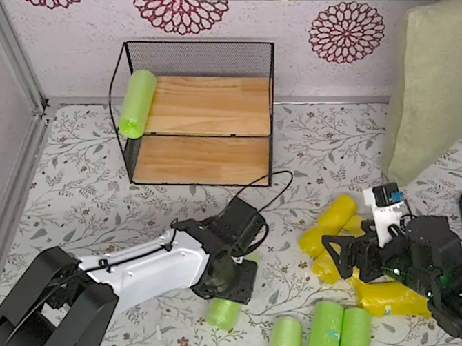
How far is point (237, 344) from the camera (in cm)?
87.3
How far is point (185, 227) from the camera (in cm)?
67.6
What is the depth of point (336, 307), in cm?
87.9
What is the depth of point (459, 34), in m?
0.846
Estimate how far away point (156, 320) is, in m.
0.897
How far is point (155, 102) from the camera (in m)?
1.010
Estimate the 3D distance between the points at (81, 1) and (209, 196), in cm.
48.3
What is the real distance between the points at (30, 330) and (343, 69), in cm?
92.9
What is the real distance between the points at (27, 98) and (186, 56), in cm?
40.5
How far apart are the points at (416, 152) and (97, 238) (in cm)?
64.6
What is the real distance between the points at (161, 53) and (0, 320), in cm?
79.5
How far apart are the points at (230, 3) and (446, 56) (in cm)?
46.4
